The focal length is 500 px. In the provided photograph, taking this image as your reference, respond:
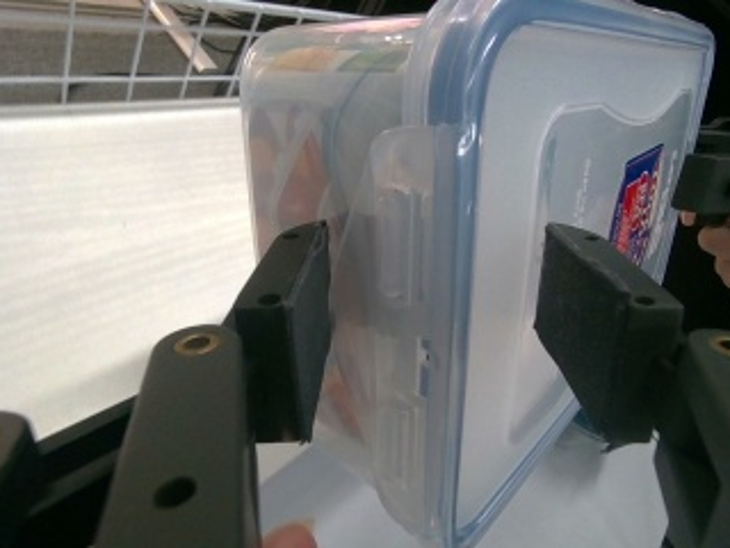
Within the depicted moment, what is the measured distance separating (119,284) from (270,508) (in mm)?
196

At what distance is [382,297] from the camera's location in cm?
11.4

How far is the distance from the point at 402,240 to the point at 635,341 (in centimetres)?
4.8

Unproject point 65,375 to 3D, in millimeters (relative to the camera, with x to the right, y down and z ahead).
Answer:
(-189, 64, 328)

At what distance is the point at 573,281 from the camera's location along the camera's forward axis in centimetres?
9.2

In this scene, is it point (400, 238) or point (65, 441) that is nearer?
point (65, 441)

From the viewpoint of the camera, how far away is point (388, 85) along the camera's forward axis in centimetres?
10.2

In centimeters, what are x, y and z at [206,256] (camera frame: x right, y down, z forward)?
(-13.3, -1.5, 43.1)

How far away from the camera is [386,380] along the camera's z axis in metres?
0.123

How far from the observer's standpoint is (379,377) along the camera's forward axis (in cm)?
12.4

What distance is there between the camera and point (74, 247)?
385 mm

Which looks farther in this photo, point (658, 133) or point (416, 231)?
point (658, 133)

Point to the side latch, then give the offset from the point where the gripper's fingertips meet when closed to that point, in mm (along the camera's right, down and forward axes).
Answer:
(404, 259), offset (-5, 1, -3)

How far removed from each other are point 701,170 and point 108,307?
371 millimetres

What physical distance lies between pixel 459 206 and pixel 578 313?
0.099 feet

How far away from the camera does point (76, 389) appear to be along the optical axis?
1.068 ft

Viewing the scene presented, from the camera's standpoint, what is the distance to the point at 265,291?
87 mm

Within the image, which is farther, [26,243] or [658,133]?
[26,243]
